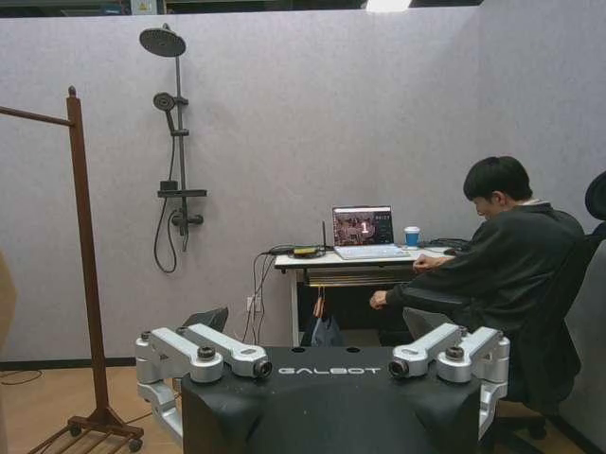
Taking depth into account, what's the distance between the spot at pixel [363, 296] and the spot at pixel [390, 161] in m?
About 0.84 m
From where this photo was taken, how far away is the spot at pixel [390, 161] in m?
About 2.27 m
The spot at pixel [387, 81] is how far from the camera in m?
About 2.23 m
How far into the scene is the spot at pixel [194, 291], counting from the camera in m?
About 2.33 m
depth from camera for the spot at pixel [45, 197]
(Unit: m)
About 2.28 m
In this picture, how far from the camera is the spot at pixel [297, 103] in m?
About 2.24 m
Say the depth of the spot at pixel [363, 296]. (Unit: m)
About 2.14 m
